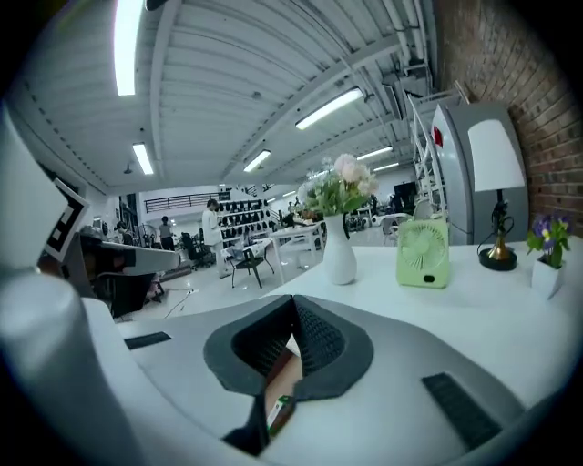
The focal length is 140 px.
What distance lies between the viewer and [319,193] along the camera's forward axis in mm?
346

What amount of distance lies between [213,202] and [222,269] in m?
1.395

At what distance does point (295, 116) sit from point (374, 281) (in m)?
2.962

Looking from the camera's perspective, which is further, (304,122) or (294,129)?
(294,129)

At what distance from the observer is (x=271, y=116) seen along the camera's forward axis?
6.948ft

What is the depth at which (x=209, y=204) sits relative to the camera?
2.495 m

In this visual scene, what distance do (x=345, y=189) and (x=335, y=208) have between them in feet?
0.193

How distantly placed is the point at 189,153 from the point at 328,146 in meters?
3.479

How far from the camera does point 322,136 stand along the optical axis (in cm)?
307.0

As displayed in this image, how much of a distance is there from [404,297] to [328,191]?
1.047 feet

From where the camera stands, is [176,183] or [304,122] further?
[176,183]

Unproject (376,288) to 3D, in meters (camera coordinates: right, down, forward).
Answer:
(0.215, 0.153, 0.309)

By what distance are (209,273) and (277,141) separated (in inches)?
140.45

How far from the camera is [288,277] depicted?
2194 millimetres

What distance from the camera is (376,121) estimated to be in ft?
7.854

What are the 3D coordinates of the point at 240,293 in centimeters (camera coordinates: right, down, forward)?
(-77.8, 94.6, 186.5)

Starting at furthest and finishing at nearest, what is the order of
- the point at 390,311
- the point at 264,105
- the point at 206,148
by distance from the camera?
the point at 206,148, the point at 264,105, the point at 390,311

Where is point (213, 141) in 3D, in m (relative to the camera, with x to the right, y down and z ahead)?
(-1.705, -1.887, 2.410)

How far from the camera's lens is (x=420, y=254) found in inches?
10.82

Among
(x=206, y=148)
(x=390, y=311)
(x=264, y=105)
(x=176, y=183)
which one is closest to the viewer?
(x=390, y=311)

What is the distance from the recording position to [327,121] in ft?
8.073

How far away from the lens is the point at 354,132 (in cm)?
281.9
